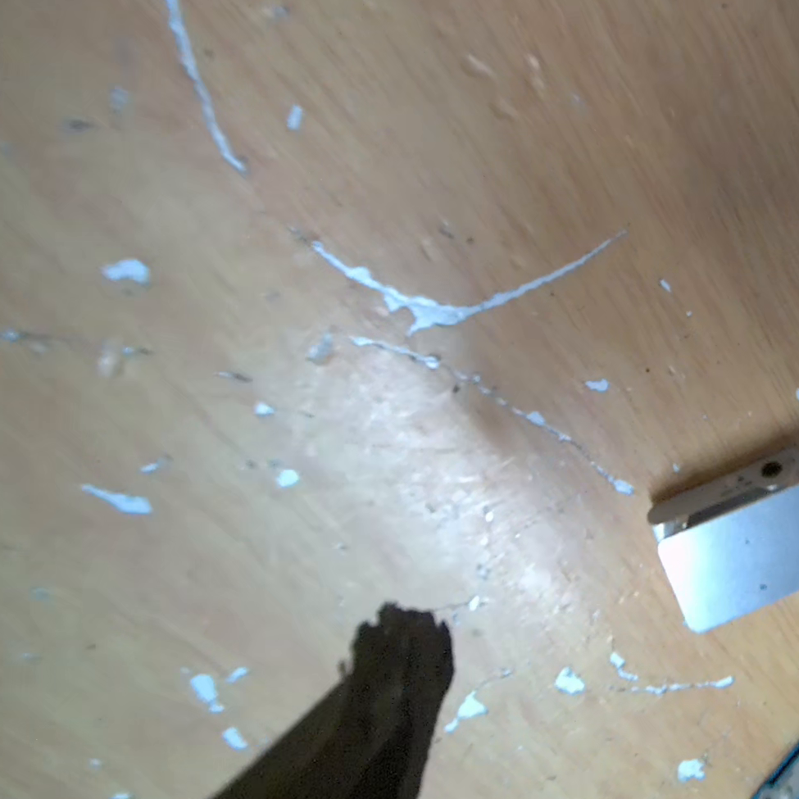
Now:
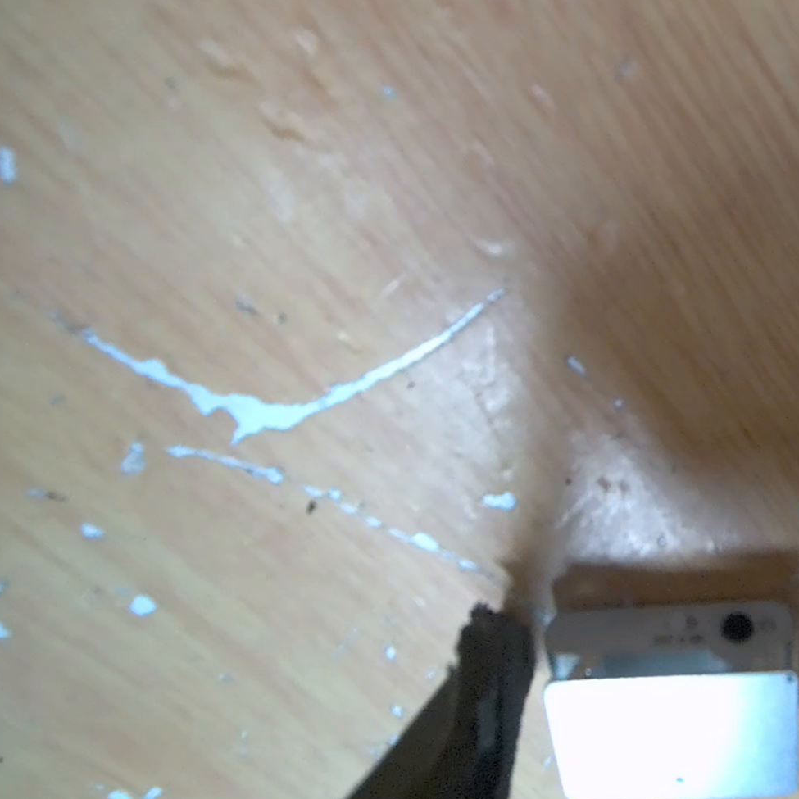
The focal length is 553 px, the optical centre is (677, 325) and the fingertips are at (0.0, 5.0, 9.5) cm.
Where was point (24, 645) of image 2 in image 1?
[164, 520]
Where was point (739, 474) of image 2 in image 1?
[760, 367]
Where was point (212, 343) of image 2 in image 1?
[412, 257]
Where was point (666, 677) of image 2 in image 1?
[736, 509]
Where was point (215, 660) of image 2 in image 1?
[338, 528]
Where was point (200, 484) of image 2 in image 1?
[370, 369]
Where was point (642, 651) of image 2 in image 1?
[715, 503]
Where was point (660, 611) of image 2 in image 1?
[719, 481]
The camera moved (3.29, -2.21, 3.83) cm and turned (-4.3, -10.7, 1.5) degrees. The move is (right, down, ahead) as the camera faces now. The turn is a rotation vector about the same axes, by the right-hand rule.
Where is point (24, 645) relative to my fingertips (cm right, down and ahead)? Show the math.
In image 1: (164, 520)
Lens distortion: small
Without the rotation = (164, 520) rotated by (4.3, 10.7, -1.5) degrees = (341, 462)
Parallax in x = 341 − 24 = 317 px
Pixels from centre = 341 − 677 = -336 px
Depth = (focal length × move right − pixels from centre × move ahead) ÷ parallax = (553 × 3.29 − (-336) × 3.83) ÷ 317 = (1819.37 − (-1286.88)) ÷ 317 = 3106.25 ÷ 317 = 9.8 cm
Right of the camera ≈ -11.6 cm
Down from the camera ≈ 5.3 cm
From the fingertips = (right, down, depth) − fingertips = (-11.6, 5.3, 9.8) − (0.0, 5.0, 9.5) = (-11.6, 0.3, 0.3) cm
Between the fingers? no
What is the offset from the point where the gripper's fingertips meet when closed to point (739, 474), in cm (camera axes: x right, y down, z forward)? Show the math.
In image 1: (760, 367)
Lens distortion: small
Without the rotation = (760, 367) rotated by (4.3, 10.7, -1.5) degrees = (870, 323)
Parallax in y = 323 − 474 = -151 px
Pixels from centre = 323 − 325 = -2 px
Depth = (focal length × move down − pixels from centre × move ahead) ÷ parallax = (553 × (-2.21) − (-2) × 3.83) ÷ (-151) = (-1222.13 − (-7.66)) ÷ (-151) = -1214.47 ÷ (-151) = 8.0 cm
Right of the camera ≈ 0.9 cm
Down from the camera ≈ 2.0 cm
From the fingertips = (right, down, depth) − fingertips = (0.9, 2.0, 8.0) − (0.0, 5.0, 9.5) = (0.9, -3.0, -1.5) cm
Between the fingers? no
